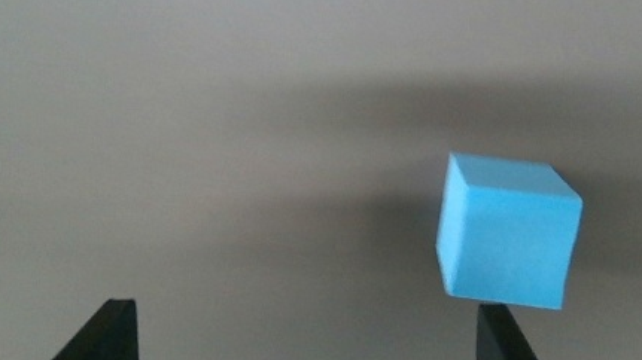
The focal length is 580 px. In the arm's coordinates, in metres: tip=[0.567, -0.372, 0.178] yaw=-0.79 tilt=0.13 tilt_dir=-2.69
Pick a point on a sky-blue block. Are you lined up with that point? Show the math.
Sky-blue block: at (508, 229)
Going straight down, the gripper lands at: (339, 145)
Offset right in the image ≈ 0.077 m
Offset up in the image ≈ -0.016 m
Image right, in the arm's axes = (cos(yaw), sin(yaw)) = (cos(-0.79), sin(-0.79)) = (0.704, -0.710)
Image up, in the arm's axes = (-sin(yaw), cos(yaw)) = (0.710, 0.704)
Move = offset right × image right + offset up × image up = 0.077 × (0.704, -0.710) + (-0.016) × (0.710, 0.704) = (0.043, -0.066) m
Goal = tip + move = (0.567, -0.372) + (0.043, -0.066) = (0.610, -0.438) m
Length of the move = √(0.043² + (-0.066)²) = 0.079 m
Lined up (within 0.02 m)? 0.079 ≥ 0.02, so no
